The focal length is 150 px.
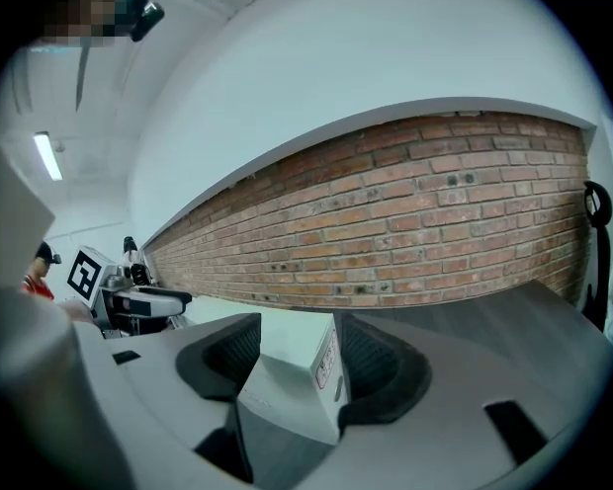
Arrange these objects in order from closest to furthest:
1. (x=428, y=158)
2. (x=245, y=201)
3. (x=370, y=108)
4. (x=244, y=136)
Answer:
(x=370, y=108) → (x=428, y=158) → (x=244, y=136) → (x=245, y=201)

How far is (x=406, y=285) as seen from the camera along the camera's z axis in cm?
50.0

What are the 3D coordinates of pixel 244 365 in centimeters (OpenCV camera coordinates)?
(-3.7, 7.3, 7.3)

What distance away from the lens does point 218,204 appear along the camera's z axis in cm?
80.8

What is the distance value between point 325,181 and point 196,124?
806mm

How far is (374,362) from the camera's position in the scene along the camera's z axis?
62 mm

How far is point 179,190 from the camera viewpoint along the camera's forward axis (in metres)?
0.748

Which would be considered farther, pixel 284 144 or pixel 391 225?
pixel 391 225

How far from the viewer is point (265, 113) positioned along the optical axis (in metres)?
0.419

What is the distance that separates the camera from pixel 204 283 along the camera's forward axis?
1101 mm

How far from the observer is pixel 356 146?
46.0 centimetres

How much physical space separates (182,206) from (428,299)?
53.99 inches

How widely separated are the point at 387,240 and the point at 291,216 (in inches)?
15.44

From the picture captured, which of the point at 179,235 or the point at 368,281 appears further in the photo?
the point at 179,235

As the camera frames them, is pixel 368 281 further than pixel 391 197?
Yes

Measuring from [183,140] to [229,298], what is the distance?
1.104 metres

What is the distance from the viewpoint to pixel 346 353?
3.33 inches

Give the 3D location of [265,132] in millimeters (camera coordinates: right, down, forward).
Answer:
(-144, -395, 440)

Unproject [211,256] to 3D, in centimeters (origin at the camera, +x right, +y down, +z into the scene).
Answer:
(-67.9, 8.6, 96.0)

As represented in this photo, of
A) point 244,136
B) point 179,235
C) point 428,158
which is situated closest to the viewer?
point 428,158

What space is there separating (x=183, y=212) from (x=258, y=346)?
3.907 feet

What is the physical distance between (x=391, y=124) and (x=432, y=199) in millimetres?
292

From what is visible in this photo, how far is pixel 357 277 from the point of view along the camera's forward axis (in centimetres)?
57.3
